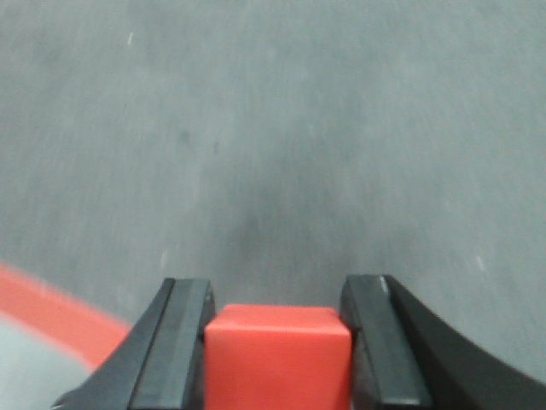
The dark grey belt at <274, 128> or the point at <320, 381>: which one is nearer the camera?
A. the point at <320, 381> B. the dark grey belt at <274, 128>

A

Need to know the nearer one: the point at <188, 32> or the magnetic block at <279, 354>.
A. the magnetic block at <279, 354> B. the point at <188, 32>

A

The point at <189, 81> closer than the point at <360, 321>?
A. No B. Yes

A

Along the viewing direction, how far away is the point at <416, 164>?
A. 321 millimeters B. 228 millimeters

A

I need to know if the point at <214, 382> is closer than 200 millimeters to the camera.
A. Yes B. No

A

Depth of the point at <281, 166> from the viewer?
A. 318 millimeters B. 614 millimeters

A

